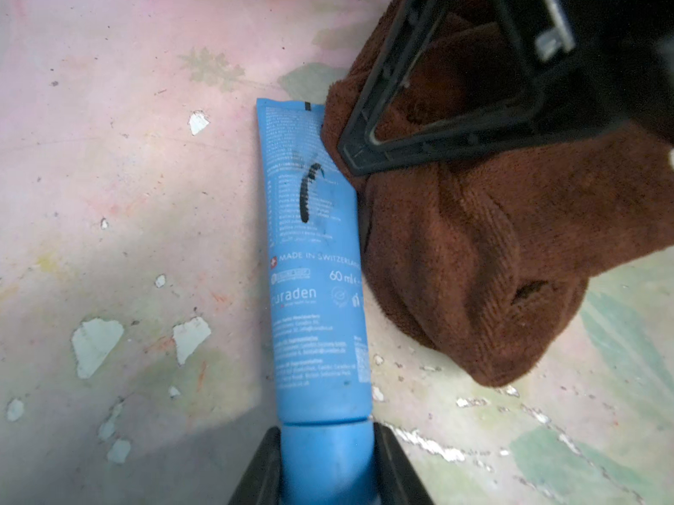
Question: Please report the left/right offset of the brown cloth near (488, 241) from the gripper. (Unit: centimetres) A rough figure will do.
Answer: Right by 5 centimetres

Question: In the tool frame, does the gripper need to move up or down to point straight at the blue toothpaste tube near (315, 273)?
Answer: Up

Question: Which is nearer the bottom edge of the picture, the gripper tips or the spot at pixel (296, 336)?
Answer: The gripper tips

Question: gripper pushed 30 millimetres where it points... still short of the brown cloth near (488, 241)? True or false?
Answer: False

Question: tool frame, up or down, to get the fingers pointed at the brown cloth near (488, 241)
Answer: Up

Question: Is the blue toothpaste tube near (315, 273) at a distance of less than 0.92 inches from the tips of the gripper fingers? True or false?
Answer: False

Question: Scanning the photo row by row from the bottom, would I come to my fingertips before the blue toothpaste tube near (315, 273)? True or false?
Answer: True

